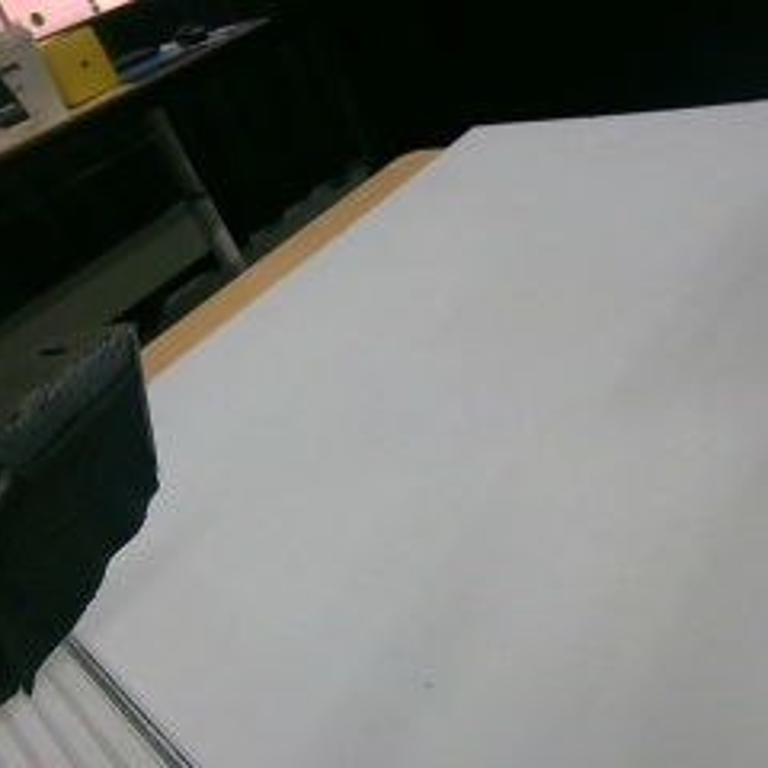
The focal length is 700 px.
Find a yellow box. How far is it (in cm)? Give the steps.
Position in the image: (75, 56)
Edges: (52, 77), (103, 52)
Span in the image = √((103 - 52)² + (77 - 52)²) = 57 px
Physical span ≈ 10.1 cm
Distance = focal length · physical span / span in the image = 700 · 10.1 / 57 = 124.0 cm
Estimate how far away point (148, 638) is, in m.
0.28
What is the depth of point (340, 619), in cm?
26.1
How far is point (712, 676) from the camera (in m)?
0.20
